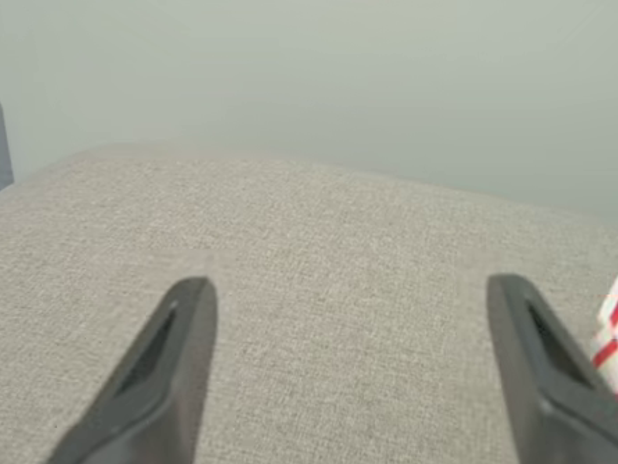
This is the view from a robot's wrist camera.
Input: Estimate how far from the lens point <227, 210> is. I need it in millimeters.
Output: The depth is 412 mm.
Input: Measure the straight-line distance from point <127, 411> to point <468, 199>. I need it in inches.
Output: Straight line: 16 in.
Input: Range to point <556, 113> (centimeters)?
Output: Somewhere near 71 cm.
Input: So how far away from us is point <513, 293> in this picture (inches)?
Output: That's 4 in.
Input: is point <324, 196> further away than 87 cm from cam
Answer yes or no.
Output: No
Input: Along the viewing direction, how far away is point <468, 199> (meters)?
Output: I'd say 0.46 m.
